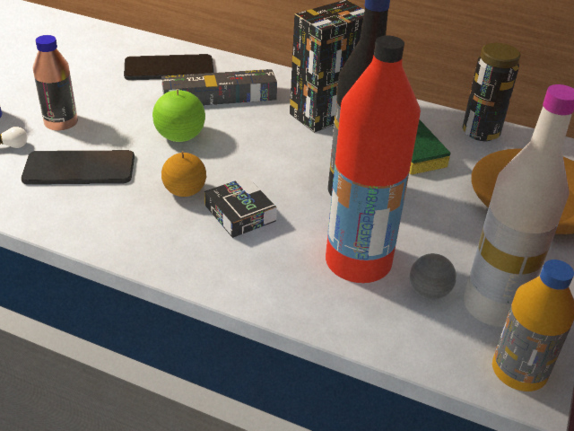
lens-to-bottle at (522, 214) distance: 77.2 cm
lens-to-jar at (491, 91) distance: 112.2 cm
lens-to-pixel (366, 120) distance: 78.0 cm
